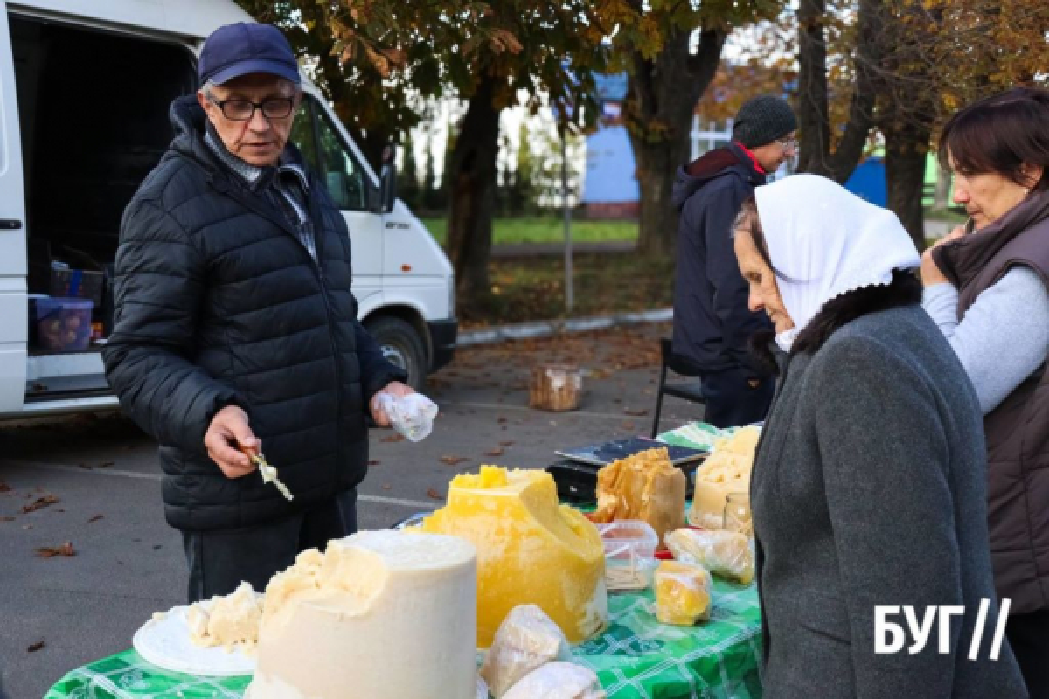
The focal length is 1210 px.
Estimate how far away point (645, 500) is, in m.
3.238
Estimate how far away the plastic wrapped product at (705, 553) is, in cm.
294.7
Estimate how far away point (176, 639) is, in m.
2.331
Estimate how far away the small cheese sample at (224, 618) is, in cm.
237.3
